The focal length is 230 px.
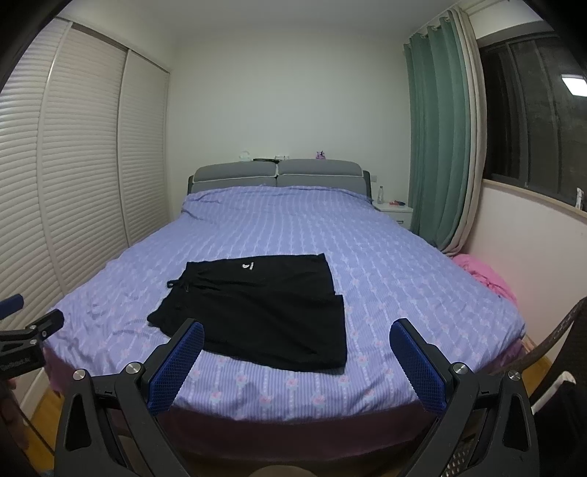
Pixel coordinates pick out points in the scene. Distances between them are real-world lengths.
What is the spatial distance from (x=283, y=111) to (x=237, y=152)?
0.690 m

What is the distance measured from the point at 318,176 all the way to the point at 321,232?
45.48 inches

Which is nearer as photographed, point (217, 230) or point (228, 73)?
point (217, 230)

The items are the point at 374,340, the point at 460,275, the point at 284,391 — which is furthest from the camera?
the point at 460,275

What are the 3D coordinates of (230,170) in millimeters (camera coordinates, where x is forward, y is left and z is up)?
(2145, 688, 837)

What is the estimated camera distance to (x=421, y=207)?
2126 mm

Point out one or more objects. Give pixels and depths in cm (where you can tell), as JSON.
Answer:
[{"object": "wicker chair", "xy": [550, 341]}, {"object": "white nightstand", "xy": [396, 211], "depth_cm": 232.5}, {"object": "purple bedspread", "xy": [367, 250], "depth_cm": 97.1}, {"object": "pink cloth", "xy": [484, 275], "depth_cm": 118.7}]

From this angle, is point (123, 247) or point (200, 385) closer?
point (200, 385)

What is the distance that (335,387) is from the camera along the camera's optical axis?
39.2cm

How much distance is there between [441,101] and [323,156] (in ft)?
4.746

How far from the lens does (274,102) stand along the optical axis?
2.113 meters

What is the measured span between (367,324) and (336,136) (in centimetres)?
227.8

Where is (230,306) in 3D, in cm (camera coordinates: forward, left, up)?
(60.2, 18.8, -15.4)

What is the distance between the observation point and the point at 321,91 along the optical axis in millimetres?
2073

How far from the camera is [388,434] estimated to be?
0.401m

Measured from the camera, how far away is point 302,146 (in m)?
2.303

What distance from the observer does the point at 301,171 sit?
2.172 metres

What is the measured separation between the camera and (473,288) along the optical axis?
25.56 inches
